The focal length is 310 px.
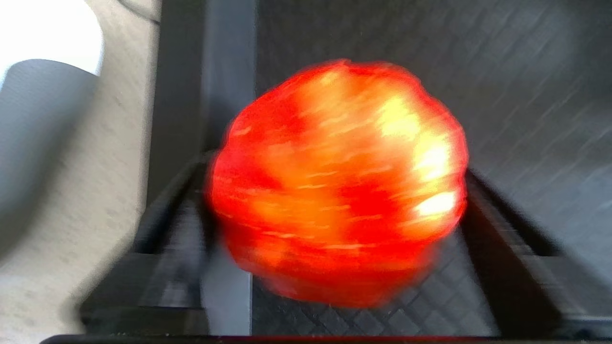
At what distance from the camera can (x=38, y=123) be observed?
14.9 centimetres

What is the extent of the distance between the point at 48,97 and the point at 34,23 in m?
0.033

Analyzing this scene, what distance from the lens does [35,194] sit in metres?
0.159

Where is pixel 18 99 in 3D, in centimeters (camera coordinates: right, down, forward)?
(-13.2, -3.4, 14.1)

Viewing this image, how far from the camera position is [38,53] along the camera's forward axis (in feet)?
0.468

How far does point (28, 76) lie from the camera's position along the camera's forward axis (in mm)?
142

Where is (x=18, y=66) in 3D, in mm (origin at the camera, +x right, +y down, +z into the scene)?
(-130, -48, 139)

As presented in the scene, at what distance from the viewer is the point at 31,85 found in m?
0.143

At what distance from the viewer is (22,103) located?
142 mm

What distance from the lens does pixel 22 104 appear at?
0.143 meters

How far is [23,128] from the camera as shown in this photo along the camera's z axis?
0.145 m

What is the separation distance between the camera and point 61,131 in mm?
159

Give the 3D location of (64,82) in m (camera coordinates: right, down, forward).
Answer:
(-0.121, -0.045, 0.154)
